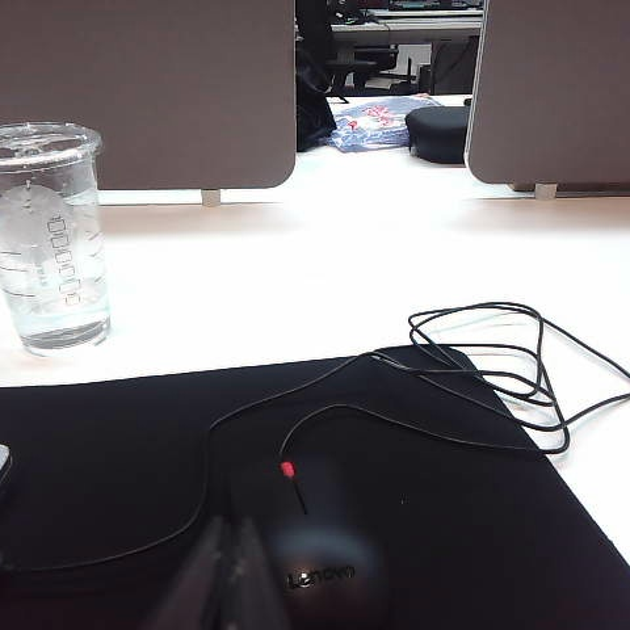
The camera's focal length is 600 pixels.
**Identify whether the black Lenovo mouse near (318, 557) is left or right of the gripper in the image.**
From what I can see, right.

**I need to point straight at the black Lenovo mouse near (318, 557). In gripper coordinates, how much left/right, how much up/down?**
You'd move 0.7 in to the right and 5.1 in down.

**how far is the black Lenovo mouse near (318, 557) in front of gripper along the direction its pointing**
Approximately 3.6 in.

